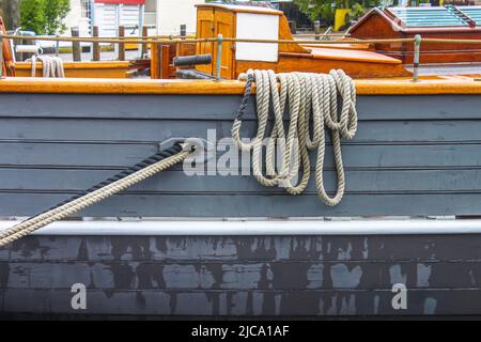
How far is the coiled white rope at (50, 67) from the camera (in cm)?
559.4
